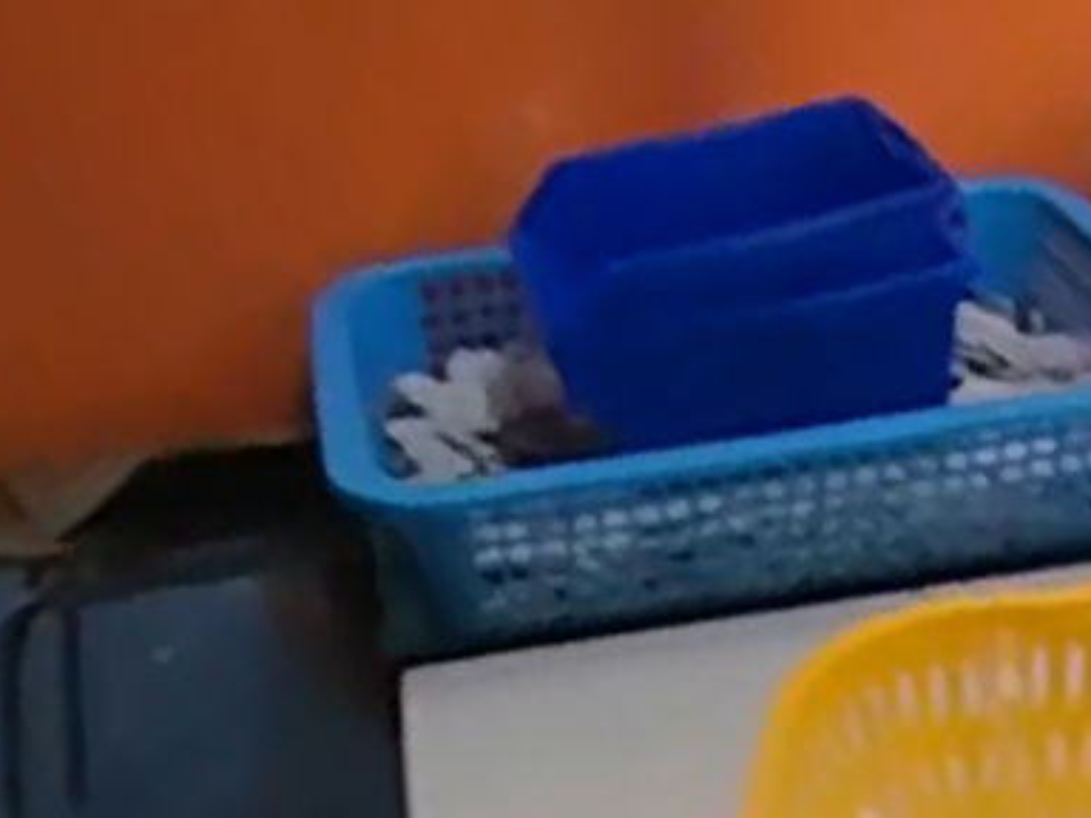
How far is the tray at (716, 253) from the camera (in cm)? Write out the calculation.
Edges: (532, 319), (969, 228)
Real span: about 14.6 cm
Span in pixels = sqrt((969 - 532)^2 + (319 - 228)^2) = 446 px
Focal length: about 2160 px
Distance = focal length * real span / span in pixels = 2160 * 14.6 / 446 = 70.7 cm
